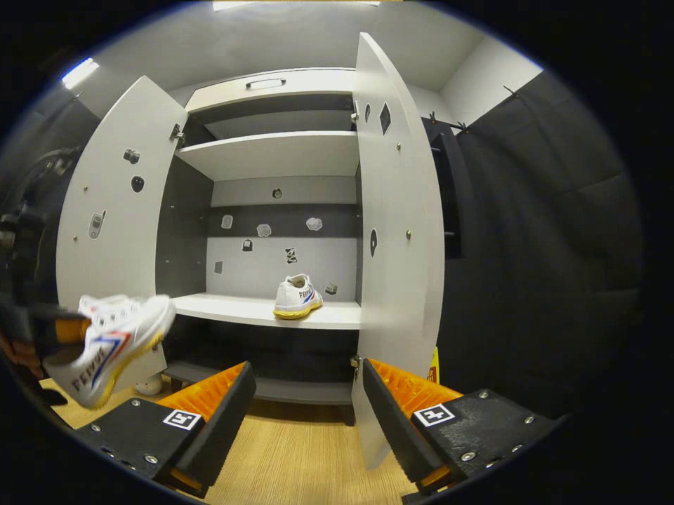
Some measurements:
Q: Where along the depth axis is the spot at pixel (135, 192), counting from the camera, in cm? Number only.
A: 29.8
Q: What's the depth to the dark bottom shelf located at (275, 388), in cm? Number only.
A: 38.8
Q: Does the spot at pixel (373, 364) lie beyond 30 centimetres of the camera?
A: no
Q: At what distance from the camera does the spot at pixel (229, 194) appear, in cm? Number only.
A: 69.4
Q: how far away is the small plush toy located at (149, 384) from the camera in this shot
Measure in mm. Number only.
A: 310
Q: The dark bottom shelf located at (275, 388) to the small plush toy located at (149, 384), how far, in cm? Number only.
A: 34.2
